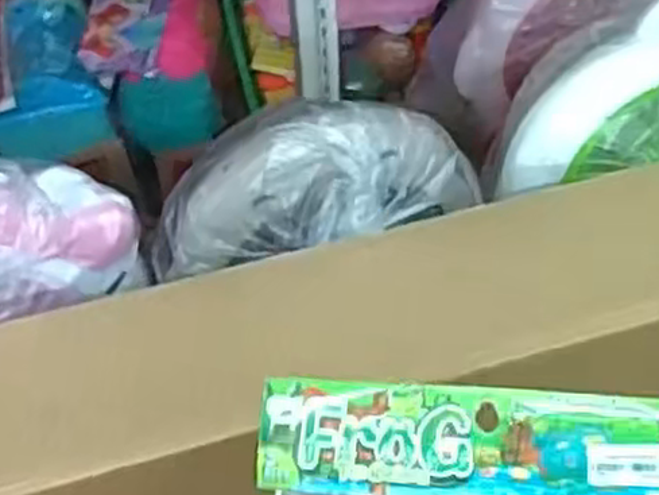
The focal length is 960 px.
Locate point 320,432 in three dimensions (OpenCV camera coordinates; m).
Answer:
(-0.004, 0.076, 0.400)

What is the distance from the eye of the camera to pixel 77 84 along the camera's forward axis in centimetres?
110.6

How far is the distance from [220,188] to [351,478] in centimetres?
29.7

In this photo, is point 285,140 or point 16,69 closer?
point 285,140

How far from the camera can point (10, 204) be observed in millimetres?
589

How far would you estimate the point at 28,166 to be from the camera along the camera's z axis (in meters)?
0.62

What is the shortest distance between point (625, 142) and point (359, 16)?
46.8 cm

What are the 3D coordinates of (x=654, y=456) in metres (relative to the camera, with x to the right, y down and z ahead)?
(0.124, 0.080, 0.368)

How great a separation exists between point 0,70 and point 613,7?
0.68 metres

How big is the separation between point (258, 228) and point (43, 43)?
1.885 feet

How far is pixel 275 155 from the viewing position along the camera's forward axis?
2.069ft

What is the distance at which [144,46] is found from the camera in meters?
1.06

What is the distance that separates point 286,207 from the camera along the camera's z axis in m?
0.64

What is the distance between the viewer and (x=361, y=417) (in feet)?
1.31

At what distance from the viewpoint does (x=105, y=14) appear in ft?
3.52

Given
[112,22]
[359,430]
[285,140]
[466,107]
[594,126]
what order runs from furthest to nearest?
[112,22] > [466,107] > [594,126] > [285,140] > [359,430]

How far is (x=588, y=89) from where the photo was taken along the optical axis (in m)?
0.70

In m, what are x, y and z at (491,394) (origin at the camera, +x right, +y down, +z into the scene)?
(0.065, 0.059, 0.389)

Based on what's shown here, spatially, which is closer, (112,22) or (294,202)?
(294,202)

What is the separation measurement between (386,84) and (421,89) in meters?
0.18

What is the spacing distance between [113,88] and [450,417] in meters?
0.80

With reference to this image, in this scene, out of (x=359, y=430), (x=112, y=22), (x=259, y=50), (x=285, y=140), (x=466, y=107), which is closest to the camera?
(x=359, y=430)

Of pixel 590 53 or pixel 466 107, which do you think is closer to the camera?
pixel 590 53
